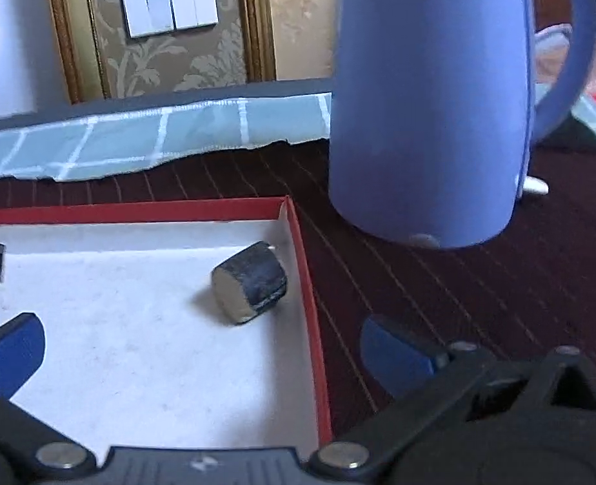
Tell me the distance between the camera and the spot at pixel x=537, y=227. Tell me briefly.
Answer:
Estimated at 32.7 cm.
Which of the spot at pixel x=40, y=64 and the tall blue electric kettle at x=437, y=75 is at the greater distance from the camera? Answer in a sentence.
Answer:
The spot at pixel x=40, y=64 is deeper.
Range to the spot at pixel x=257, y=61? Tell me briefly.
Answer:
90.8 cm from the camera.
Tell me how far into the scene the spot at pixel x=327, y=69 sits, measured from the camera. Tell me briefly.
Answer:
About 104.3 cm from the camera.
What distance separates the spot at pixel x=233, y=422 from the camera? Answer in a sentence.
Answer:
That's 20.5 cm.
